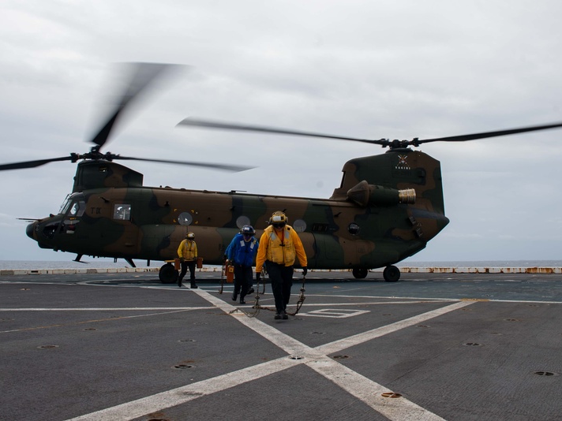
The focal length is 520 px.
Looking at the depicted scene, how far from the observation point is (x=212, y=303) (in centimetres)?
1191

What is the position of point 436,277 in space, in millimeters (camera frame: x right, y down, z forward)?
(7558, 3256, 25696)

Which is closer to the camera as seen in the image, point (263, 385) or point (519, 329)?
point (263, 385)

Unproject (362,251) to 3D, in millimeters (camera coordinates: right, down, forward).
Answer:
(3381, 1687, 21788)

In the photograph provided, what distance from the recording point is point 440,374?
503 centimetres

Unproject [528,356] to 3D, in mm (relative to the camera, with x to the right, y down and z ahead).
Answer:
(2778, 1645, 5933)

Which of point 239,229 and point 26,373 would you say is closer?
point 26,373

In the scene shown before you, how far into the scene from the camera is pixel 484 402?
13.6 ft

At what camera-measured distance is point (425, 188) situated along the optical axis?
23020 millimetres

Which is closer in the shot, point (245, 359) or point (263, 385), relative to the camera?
point (263, 385)

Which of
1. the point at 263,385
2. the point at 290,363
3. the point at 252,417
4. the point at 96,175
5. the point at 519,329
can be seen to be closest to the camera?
the point at 252,417

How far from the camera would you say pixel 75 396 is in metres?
4.19

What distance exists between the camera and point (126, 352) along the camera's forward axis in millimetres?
6020

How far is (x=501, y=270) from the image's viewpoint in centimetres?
3331

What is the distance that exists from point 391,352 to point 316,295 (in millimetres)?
8248

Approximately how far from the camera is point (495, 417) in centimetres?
379

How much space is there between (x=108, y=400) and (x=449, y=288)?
1470cm

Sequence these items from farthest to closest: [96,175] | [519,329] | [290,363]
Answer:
[96,175] → [519,329] → [290,363]

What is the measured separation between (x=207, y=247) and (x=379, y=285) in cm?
653

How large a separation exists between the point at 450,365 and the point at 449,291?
10.8m

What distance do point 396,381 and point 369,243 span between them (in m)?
17.5

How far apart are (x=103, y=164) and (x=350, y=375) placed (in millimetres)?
16656

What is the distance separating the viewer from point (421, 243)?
22.7 m
